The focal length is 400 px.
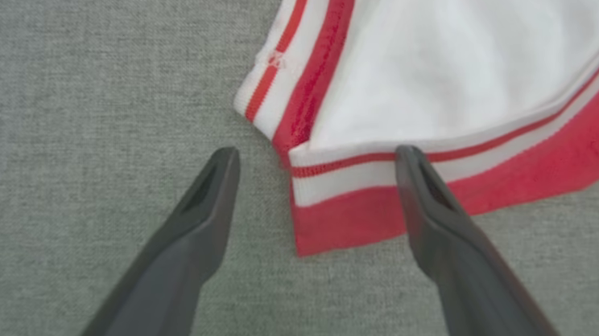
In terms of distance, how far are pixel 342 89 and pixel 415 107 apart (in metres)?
0.023

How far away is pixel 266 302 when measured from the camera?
0.126 m

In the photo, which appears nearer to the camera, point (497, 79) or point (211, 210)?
point (211, 210)

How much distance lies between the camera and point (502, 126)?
0.385 feet

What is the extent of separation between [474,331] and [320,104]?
0.078m

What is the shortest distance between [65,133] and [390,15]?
109mm

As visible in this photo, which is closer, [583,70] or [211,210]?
[211,210]

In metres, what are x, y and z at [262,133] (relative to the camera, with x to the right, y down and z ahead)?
(-0.012, -0.011, 0.128)

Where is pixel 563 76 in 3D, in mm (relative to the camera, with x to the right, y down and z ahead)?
(82, -28, 118)

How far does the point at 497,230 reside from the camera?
132 millimetres

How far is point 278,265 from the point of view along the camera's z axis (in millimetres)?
126

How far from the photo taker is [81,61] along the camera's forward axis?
127 mm

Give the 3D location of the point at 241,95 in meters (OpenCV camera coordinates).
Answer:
(-0.019, -0.024, 0.126)

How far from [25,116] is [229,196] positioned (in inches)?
3.22

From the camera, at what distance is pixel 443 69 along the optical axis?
11.6 cm

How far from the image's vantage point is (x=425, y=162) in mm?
98

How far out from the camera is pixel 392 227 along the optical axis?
0.128 meters

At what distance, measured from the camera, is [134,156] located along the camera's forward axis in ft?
0.411

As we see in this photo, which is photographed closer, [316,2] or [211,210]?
[211,210]

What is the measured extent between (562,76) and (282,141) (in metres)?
0.090

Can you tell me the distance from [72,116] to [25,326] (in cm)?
6.6
